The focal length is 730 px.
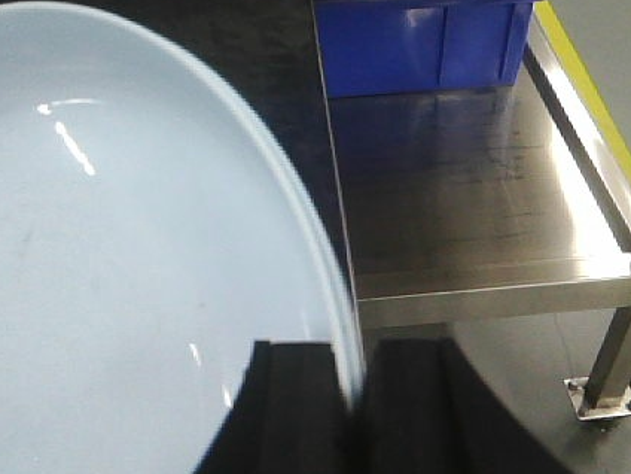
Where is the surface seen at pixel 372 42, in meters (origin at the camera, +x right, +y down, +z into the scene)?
(0.086, -0.290, 1.093)

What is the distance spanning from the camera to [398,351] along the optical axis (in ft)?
0.356

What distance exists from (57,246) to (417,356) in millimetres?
115

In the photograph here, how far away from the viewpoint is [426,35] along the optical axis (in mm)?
1092

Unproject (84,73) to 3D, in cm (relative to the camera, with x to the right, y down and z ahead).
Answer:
(-5.3, -3.7, 17.3)

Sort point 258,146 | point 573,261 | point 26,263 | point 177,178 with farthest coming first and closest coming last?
1. point 573,261
2. point 26,263
3. point 177,178
4. point 258,146

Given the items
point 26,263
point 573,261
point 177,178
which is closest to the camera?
point 177,178

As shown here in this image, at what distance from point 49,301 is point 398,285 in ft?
2.277

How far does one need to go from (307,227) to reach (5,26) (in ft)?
0.285

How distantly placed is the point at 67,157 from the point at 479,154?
3.023 ft

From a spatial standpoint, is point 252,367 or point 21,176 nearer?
point 252,367

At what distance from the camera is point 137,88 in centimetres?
16.9

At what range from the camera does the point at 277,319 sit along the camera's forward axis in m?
0.160

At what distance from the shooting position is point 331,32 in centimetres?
107.0

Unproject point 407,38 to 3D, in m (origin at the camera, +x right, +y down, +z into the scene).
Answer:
(0.137, -0.297, 1.093)

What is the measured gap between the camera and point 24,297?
0.635 feet

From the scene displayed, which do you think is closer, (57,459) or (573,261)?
(57,459)

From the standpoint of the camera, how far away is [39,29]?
161 mm

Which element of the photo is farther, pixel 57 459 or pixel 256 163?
pixel 57 459

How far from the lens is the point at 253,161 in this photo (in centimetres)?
14.8

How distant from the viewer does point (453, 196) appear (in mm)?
996

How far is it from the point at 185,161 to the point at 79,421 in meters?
0.068

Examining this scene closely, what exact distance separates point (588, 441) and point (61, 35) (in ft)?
3.749
